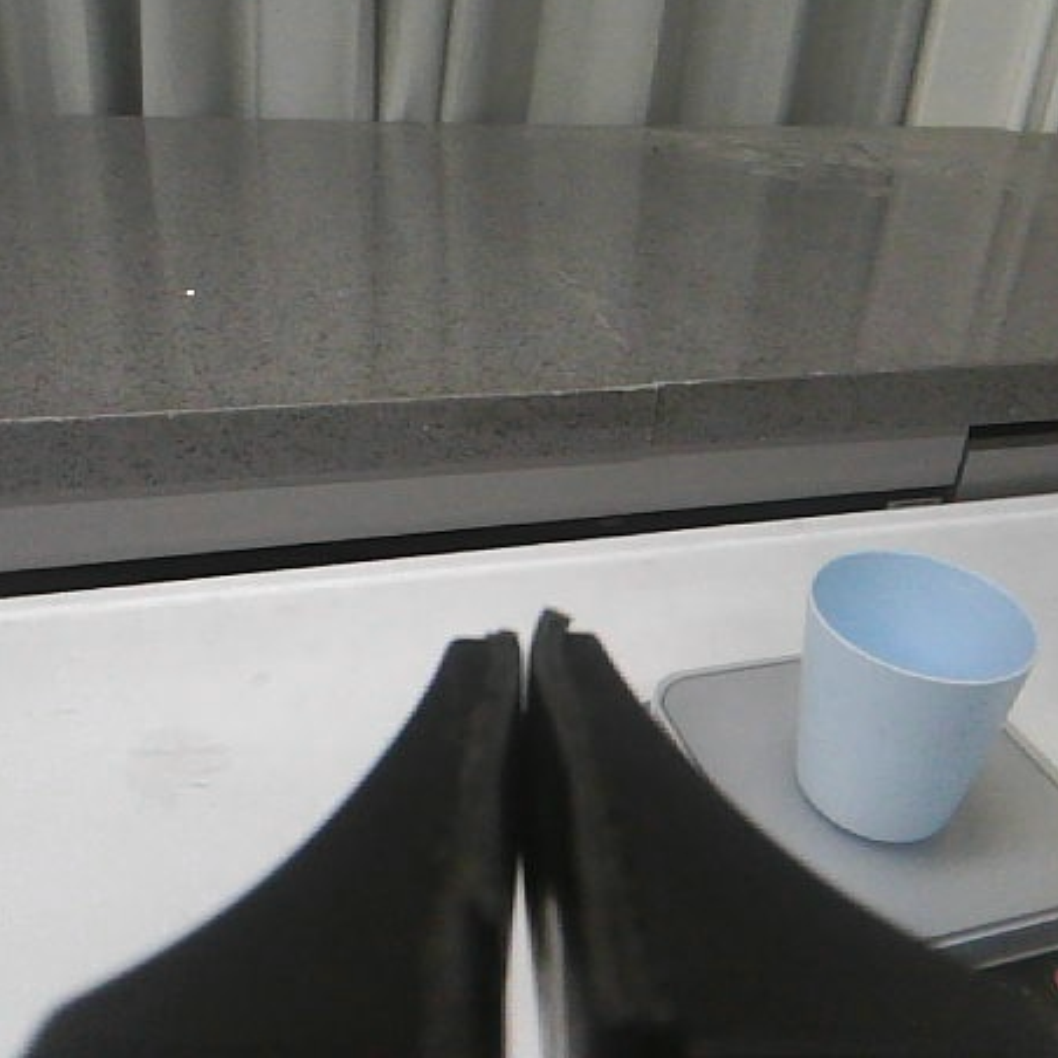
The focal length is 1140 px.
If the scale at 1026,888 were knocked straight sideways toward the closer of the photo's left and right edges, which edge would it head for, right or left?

right

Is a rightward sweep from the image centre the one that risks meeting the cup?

yes

